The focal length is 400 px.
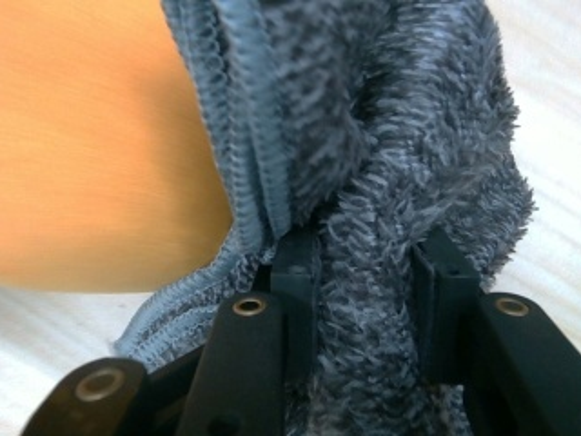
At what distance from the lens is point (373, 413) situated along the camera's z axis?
0.08m

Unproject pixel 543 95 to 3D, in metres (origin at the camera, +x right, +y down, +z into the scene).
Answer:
(0.113, -0.055, 0.167)

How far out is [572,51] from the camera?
170 millimetres

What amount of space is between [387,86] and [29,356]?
0.15 m

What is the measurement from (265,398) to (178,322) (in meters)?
0.05

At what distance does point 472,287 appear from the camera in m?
0.07

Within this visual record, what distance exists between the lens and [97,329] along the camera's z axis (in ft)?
0.50

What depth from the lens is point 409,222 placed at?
0.275ft

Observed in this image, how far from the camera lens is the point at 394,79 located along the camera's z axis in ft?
0.27

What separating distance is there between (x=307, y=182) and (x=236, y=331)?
3.2cm

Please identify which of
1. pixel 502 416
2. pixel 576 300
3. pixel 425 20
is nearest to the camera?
pixel 502 416

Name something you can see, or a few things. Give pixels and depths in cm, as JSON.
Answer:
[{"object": "grey towel", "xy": [393, 148], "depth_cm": 8.0}]

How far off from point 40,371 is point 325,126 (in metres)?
0.14

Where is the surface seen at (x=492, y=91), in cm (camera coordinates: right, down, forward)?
(4.8, -3.0, 9.0)

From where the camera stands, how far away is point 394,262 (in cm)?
8.1

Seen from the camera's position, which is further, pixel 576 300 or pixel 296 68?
pixel 576 300

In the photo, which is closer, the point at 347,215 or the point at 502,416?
the point at 502,416

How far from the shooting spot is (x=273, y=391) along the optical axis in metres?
0.05
